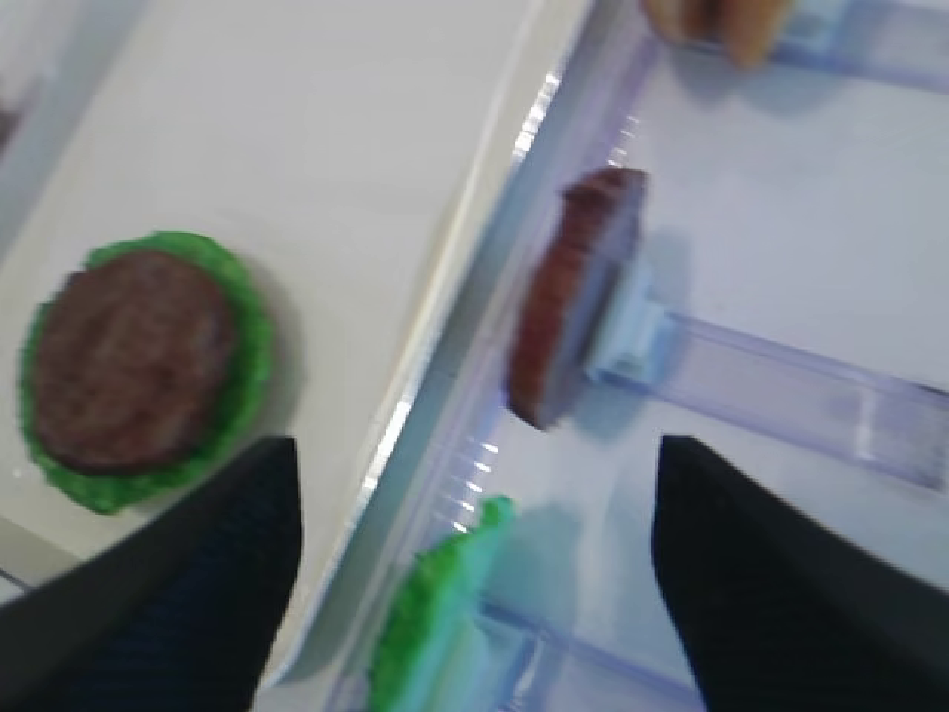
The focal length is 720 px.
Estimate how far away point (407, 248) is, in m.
0.31
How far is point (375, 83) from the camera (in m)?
0.34
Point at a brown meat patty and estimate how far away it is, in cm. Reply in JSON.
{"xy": [137, 340], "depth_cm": 28.6}
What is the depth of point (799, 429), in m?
0.26
